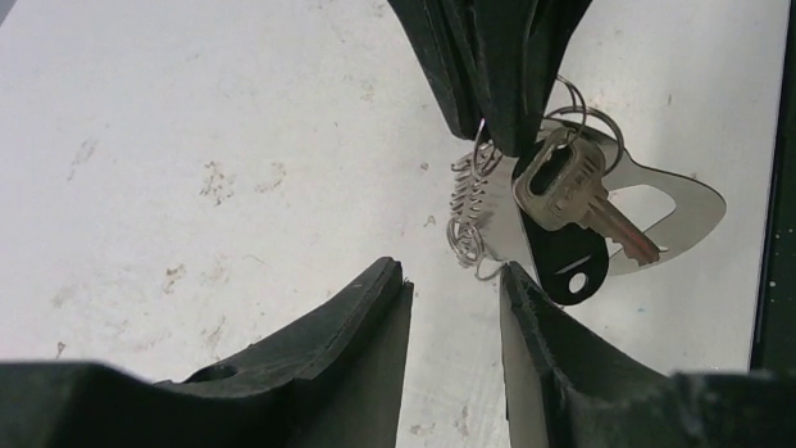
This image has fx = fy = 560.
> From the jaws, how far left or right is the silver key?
28 mm right
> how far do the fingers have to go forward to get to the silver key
8 mm
